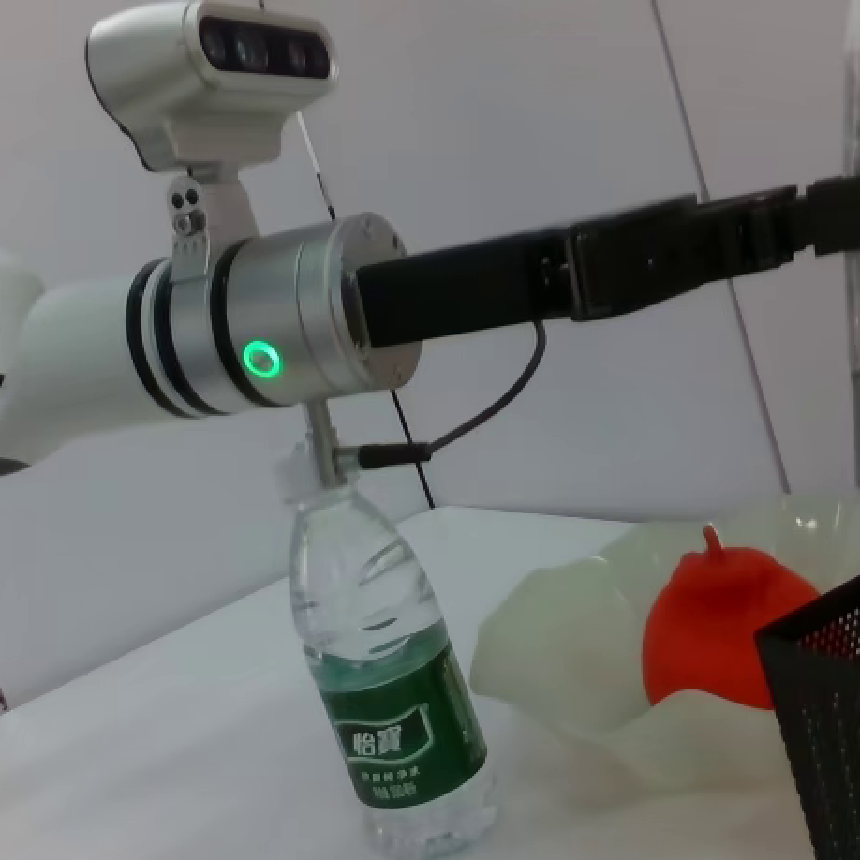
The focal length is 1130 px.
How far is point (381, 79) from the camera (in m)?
0.863
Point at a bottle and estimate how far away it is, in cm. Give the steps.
Pixel: (385, 669)
Opposite edges: (322, 488), (447, 853)
Span in pixels = sqrt((447 - 322)^2 + (853 - 488)^2) = 386 px
Real span ≈ 15.9 cm
Depth = focal length * real span / span in pixels = 1130 * 15.9 / 386 = 46.5 cm
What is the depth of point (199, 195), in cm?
37.4
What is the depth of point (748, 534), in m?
0.583
